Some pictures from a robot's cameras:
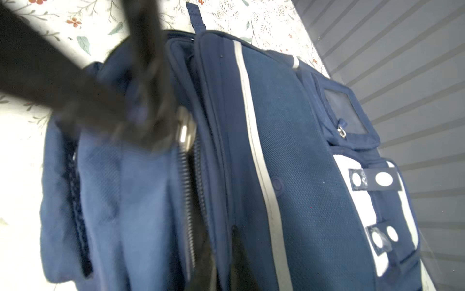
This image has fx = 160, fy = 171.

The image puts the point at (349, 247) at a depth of 13cm.
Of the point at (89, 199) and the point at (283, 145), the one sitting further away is the point at (283, 145).
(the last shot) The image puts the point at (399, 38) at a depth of 36cm.
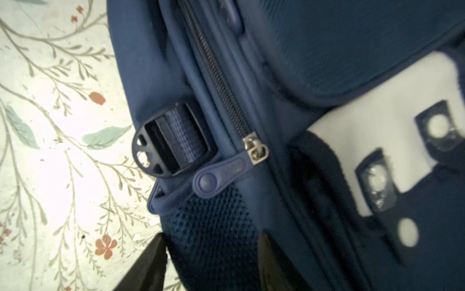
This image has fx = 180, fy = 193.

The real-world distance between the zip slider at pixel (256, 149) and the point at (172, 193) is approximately 5cm.
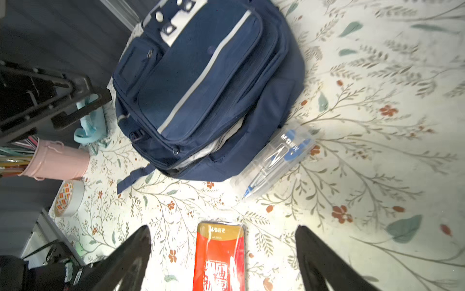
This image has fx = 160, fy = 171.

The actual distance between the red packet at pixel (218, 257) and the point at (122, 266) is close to 19cm.
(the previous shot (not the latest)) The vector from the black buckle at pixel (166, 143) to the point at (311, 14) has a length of 9cm.
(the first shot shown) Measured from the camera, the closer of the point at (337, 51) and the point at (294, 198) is the point at (294, 198).
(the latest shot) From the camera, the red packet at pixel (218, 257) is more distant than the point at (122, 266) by 16cm.
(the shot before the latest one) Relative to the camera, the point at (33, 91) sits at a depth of 10cm.
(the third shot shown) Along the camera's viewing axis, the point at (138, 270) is 8cm out.
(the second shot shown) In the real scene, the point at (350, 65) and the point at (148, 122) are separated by 11cm, point to point.
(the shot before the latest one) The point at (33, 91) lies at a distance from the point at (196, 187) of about 11cm.
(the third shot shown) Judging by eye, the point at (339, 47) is 24cm from the camera.
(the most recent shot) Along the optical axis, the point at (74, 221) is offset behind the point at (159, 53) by 8cm.
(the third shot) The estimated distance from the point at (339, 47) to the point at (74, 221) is 68cm.
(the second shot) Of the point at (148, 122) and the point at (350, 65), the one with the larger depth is the point at (350, 65).
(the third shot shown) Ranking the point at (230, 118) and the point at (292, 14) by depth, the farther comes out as the point at (292, 14).
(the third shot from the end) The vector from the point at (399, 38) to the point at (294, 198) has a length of 48cm.
